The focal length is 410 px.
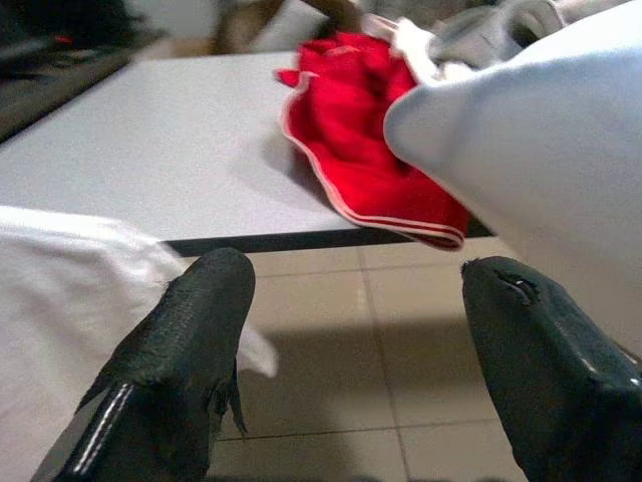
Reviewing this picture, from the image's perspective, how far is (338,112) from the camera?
0.44 meters

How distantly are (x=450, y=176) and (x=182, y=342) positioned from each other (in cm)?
18.9

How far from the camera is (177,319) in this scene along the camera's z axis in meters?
0.07

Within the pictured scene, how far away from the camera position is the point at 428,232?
0.31m

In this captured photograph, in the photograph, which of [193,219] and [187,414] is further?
[193,219]

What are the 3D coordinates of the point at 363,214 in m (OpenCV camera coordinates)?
(0.032, -0.022, 0.334)

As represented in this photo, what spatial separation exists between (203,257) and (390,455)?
89.2cm

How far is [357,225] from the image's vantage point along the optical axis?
33.5 centimetres

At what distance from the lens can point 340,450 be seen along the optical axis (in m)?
0.87

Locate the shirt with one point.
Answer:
(541, 171)

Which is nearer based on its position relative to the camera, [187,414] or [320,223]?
[187,414]

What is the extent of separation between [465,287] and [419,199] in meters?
0.24

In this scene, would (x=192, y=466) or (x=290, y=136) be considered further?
(x=290, y=136)

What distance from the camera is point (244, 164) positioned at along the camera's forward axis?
1.513 ft

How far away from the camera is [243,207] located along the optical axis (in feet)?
1.28

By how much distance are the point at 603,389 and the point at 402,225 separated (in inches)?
10.41

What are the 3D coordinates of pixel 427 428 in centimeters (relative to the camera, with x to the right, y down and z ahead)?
(22.4, 40.4, 87.9)

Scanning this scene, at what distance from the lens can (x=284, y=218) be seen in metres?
0.36

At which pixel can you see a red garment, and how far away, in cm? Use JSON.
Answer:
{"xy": [362, 151], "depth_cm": 40.0}
